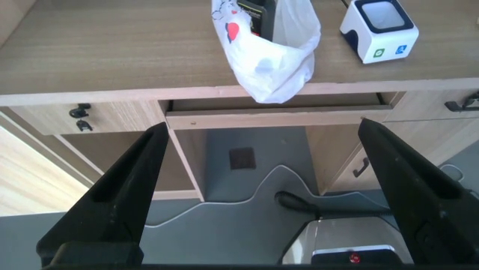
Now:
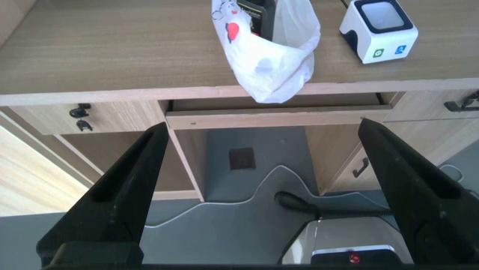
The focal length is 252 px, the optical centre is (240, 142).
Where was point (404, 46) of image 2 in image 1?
[405, 46]
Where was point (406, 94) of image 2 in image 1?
[406, 94]
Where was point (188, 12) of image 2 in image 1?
[188, 12]
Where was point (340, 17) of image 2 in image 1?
[341, 17]
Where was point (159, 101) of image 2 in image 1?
[159, 101]
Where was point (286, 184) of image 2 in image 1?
[286, 183]
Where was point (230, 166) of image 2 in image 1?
[230, 165]
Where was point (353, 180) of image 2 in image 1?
[353, 180]
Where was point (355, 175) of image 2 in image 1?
[356, 175]
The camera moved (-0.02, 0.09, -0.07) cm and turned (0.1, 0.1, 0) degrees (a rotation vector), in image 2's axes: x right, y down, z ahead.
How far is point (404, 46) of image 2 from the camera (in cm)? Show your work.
Match in image 1: (405, 46)
Lens distortion: small
Corrected for the turn = (405, 46) rotated by (-0.1, -0.1, 0) degrees = (404, 47)
Disparity in y = 47 - 46 = 1 px, too small to triangulate
Depth: about 46.4 cm
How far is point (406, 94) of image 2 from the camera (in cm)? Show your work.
Match in image 1: (406, 94)
Lens distortion: small
Corrected for the turn = (406, 94) rotated by (-0.1, -0.1, 0) degrees = (405, 95)
Disparity in x = 405 - 406 = -1 px, too small to triangulate
Depth: about 51.5 cm
